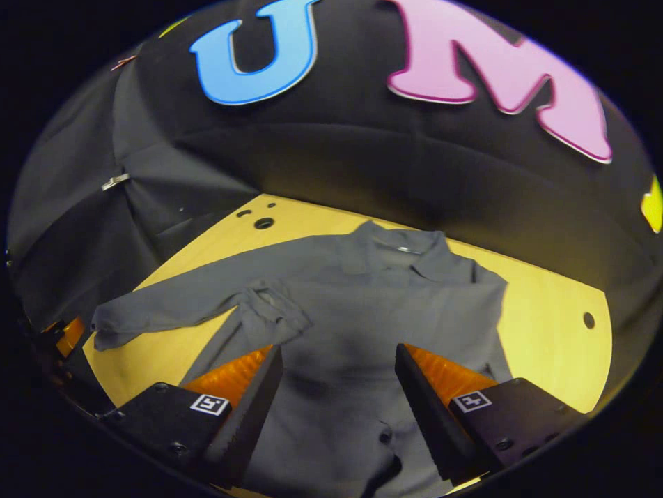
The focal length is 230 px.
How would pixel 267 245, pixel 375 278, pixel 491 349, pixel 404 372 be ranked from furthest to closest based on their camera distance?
pixel 267 245, pixel 375 278, pixel 491 349, pixel 404 372

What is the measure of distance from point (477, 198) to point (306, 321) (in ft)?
1.242

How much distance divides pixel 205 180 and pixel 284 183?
306 mm

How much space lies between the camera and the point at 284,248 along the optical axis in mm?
456

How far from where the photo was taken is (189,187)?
632 mm

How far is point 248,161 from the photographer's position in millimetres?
540

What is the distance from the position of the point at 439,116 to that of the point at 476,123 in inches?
2.26

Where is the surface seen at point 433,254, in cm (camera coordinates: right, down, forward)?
(20.3, 1.1, 41.3)

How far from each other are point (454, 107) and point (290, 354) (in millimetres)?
453

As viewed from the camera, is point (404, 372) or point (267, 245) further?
point (267, 245)

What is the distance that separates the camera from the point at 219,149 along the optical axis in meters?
0.524

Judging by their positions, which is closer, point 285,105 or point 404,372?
point 404,372

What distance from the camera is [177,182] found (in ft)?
1.988

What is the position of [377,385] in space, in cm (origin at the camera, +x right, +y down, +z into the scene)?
(5.7, 19.2, 22.7)

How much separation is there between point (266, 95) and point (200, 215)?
0.568 metres

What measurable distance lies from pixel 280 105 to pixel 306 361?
48.3cm

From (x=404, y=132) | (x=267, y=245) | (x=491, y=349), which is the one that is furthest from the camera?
(x=267, y=245)

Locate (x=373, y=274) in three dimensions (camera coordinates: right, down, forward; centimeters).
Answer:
(7.5, 5.1, 39.1)

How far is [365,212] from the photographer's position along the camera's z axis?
0.533 m

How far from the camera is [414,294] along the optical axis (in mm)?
345

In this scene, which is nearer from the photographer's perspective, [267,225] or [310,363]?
[310,363]

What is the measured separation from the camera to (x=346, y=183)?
1.540 feet

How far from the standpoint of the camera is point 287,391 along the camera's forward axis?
0.227 metres
